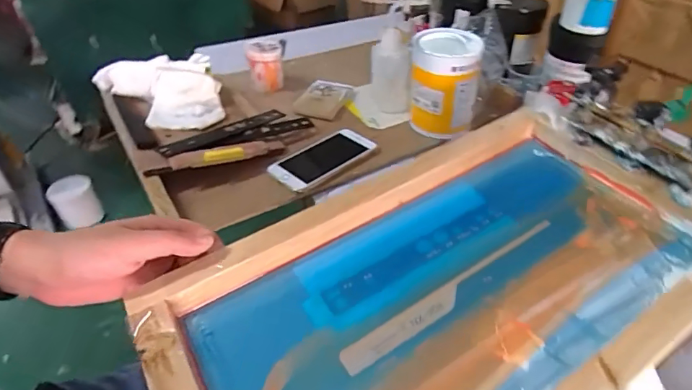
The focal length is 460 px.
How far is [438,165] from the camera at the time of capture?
492 mm

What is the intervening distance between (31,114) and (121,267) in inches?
63.05

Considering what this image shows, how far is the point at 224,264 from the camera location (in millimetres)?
439

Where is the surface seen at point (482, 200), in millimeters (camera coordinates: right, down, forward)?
(150, 6, 482)

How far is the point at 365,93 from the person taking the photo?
0.855m

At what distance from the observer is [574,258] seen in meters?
0.408

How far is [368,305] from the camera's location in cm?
40.4

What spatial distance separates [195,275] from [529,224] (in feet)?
1.060

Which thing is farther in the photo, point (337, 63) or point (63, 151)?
point (63, 151)

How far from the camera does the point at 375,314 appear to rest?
1.302 feet

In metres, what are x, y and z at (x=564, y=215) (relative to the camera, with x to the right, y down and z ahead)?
(0.232, 0.022, 0.454)

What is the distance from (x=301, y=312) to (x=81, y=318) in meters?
1.110

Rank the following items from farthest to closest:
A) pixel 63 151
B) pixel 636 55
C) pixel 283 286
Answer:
pixel 63 151 > pixel 636 55 > pixel 283 286

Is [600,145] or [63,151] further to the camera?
[63,151]

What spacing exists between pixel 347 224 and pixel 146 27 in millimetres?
1715

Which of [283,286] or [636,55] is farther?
[636,55]

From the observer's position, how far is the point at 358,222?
474 mm

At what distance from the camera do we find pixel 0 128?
173.6 centimetres

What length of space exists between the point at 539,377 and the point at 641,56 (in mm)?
1389

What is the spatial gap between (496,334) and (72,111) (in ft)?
6.339

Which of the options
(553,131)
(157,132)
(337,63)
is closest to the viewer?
(553,131)

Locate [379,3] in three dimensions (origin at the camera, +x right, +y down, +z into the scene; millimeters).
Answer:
(90, -489, 1163)

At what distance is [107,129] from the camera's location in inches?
76.69
